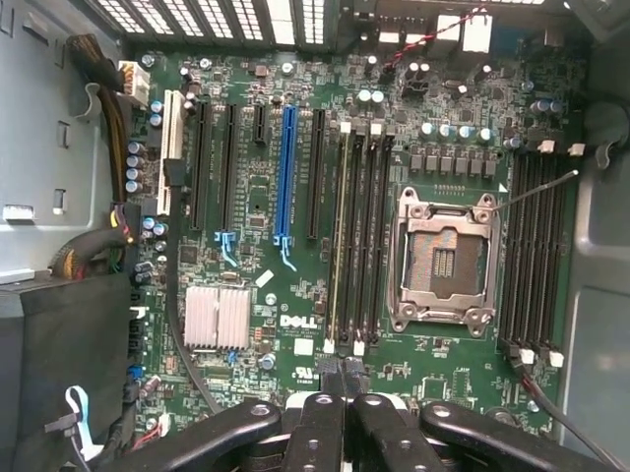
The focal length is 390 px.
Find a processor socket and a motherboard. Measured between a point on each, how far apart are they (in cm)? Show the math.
Processor socket: at (445, 245), depth ≈ 27.4 cm
Motherboard: at (352, 230), depth ≈ 27.5 cm
Gap across the image ≈ 6.6 cm
Depth gap = 27.5 - 27.4 = 0.1 cm
Distance = sqrt(gap across the image^2 + depth gap^2) = sqrt(6.6^2 + 0.1^2) = 6.6 cm
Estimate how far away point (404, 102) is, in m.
0.275
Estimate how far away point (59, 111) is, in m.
0.216
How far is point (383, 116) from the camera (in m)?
0.274
